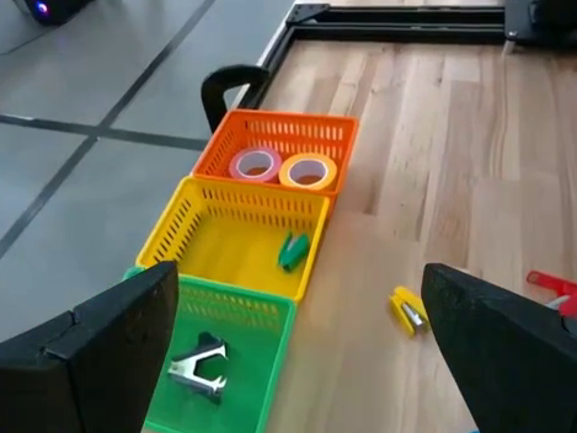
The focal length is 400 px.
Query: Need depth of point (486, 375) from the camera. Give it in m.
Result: 0.083
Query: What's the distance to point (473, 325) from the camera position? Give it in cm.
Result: 8.7
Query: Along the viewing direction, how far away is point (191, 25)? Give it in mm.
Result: 2624
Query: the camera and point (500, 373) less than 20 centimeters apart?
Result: yes
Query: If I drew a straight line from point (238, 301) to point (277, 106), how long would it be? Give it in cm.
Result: 32.2
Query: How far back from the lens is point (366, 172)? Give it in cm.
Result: 46.1
